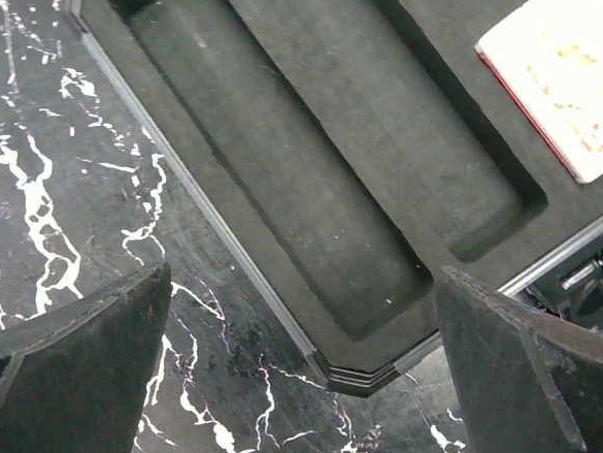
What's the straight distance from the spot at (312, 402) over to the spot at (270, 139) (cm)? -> 13.1 centimeters
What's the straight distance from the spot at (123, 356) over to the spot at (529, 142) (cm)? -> 15.4 centimeters
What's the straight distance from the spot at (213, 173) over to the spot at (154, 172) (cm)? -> 6.9 centimeters
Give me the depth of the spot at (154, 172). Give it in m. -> 0.230 meters
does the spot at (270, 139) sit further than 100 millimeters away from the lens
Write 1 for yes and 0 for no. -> 1
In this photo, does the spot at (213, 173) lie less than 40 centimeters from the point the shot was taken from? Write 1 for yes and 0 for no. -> 1
